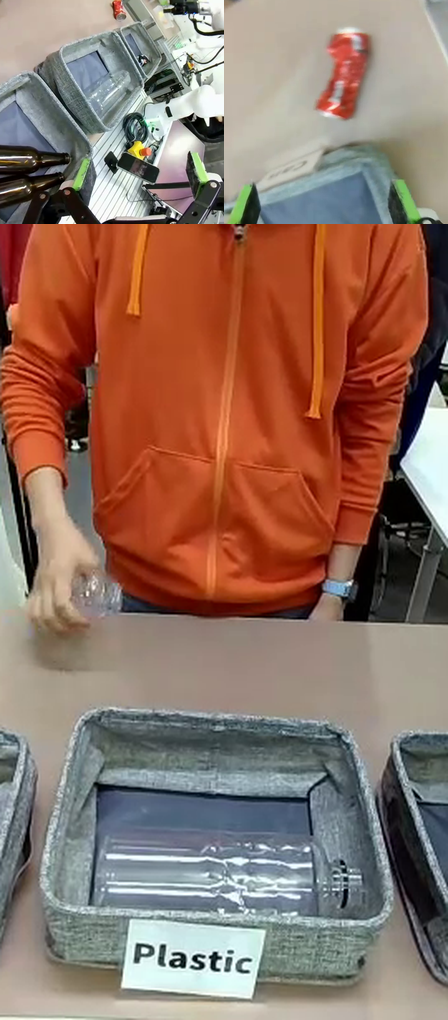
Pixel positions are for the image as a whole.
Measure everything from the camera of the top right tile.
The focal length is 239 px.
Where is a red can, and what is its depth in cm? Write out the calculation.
Location: (342, 81)
Edge pixels: (335, 117), (353, 28)
Span in pixels = √((353 - 335)² + (117 - 28)²) = 91 px
True span ≈ 12.5 cm
Depth = focal length × true span / span in pixels = 239 × 12.5 / 91 = 32.8 cm
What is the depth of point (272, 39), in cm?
39.7
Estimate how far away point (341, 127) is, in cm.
36.5
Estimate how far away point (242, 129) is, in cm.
42.2
